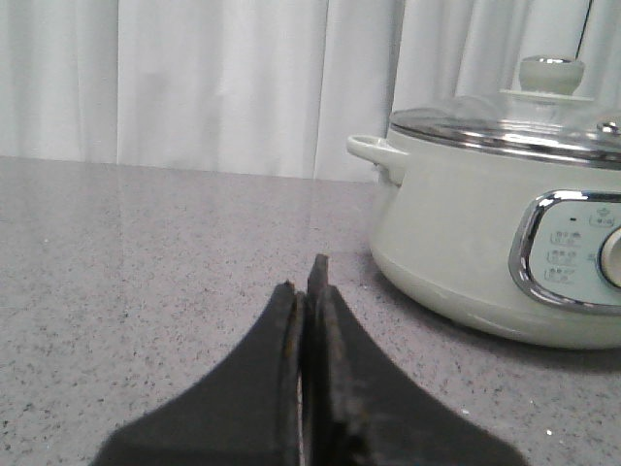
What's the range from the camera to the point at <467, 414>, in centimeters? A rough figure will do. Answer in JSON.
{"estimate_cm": 26}
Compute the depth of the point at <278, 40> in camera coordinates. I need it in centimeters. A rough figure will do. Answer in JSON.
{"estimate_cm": 72}
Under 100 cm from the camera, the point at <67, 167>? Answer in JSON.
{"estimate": true}
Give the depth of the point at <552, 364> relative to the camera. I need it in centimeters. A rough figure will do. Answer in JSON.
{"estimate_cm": 31}
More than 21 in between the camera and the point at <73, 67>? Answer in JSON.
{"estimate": true}
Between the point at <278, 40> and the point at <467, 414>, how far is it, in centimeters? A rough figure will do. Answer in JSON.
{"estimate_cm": 61}
